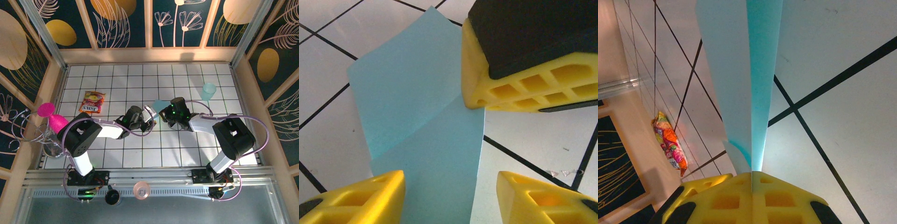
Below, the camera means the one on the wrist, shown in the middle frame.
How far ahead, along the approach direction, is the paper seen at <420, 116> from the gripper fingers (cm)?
6.7 cm.
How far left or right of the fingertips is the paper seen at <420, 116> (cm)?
Left: 2.4 cm.
